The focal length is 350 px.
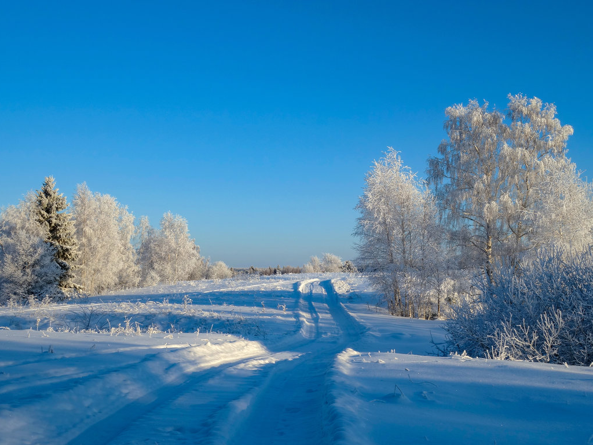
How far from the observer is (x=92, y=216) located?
34694 mm

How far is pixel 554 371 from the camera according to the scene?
4691 mm

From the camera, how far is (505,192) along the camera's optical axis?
1817 cm

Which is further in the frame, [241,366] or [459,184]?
[459,184]

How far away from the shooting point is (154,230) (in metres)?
52.7

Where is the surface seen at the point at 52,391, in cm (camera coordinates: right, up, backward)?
(-265, -185, -386)

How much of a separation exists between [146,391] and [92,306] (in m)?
12.2

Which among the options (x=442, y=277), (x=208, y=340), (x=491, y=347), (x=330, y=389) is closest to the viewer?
(x=330, y=389)

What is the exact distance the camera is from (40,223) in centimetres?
2711

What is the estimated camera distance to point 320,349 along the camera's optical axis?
10075 millimetres

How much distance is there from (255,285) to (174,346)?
21.3m

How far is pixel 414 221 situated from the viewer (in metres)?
18.2

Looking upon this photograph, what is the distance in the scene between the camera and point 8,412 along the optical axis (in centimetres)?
325

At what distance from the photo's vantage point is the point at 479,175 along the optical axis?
18.7 m

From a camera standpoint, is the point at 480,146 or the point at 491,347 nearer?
the point at 491,347

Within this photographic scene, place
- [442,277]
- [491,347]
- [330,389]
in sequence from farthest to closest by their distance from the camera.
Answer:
[442,277]
[491,347]
[330,389]

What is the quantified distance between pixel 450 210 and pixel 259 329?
12.7 metres

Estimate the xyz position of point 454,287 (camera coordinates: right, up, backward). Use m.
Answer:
(7.94, -3.24, -17.69)

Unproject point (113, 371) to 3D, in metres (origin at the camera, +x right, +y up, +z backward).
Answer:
(-2.53, -2.06, -4.90)

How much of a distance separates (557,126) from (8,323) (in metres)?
25.9

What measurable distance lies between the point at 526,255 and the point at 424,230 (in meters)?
4.64

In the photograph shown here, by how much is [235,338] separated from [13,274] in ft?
67.9
